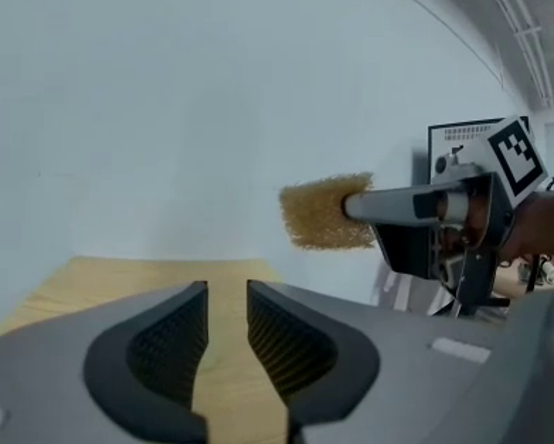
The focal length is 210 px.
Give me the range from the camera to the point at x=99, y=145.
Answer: About 43.5 centimeters.
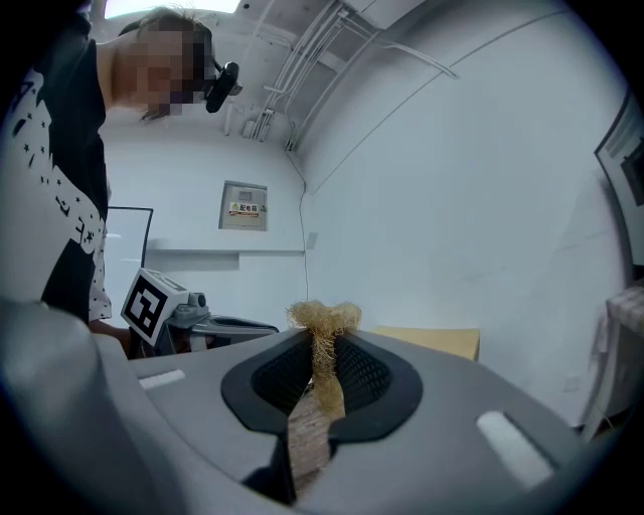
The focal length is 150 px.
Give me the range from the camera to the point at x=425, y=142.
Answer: About 66.3 centimeters.
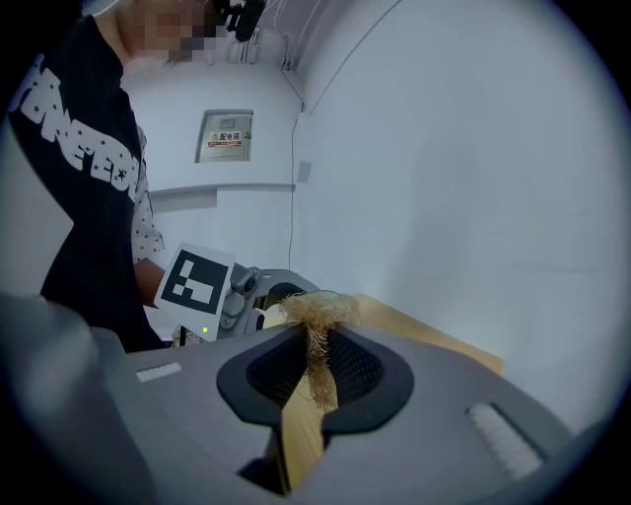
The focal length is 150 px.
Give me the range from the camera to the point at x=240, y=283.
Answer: About 14.0 centimeters.
